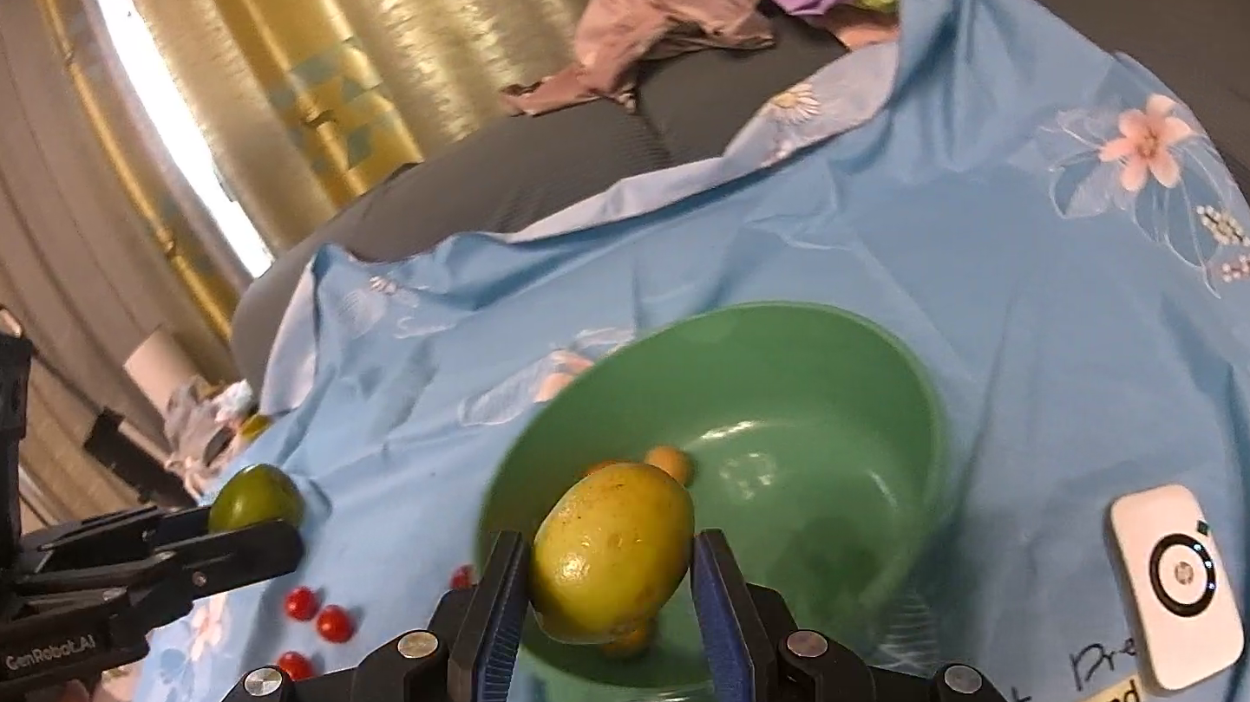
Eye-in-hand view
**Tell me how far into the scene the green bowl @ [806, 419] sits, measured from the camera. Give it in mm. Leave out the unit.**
273

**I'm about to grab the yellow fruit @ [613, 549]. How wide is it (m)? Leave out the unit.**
0.033

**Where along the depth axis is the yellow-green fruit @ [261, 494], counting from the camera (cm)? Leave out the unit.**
14.6

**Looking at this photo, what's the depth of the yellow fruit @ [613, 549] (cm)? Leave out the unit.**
10.7

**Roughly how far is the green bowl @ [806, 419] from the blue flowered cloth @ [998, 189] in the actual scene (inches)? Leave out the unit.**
14.3

